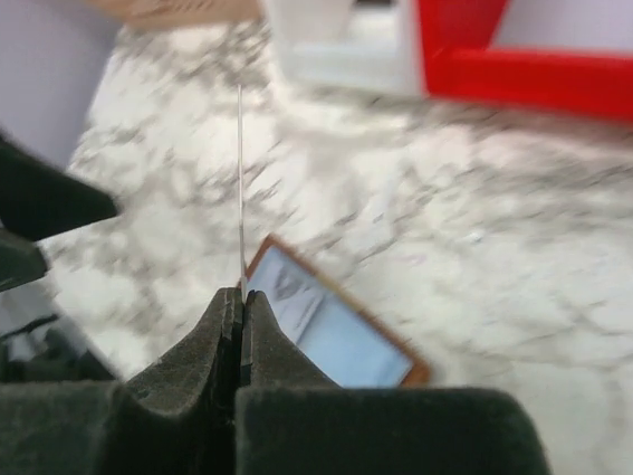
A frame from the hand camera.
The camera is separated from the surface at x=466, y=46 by 27 centimeters.
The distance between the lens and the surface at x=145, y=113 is 54 centimeters.
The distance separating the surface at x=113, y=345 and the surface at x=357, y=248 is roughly 29 centimeters.
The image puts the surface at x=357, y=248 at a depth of 31 centimeters.
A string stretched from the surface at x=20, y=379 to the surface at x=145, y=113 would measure 31 centimeters.
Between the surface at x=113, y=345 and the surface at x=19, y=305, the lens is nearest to the surface at x=113, y=345.
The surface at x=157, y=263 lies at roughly 45 centimeters from the camera.
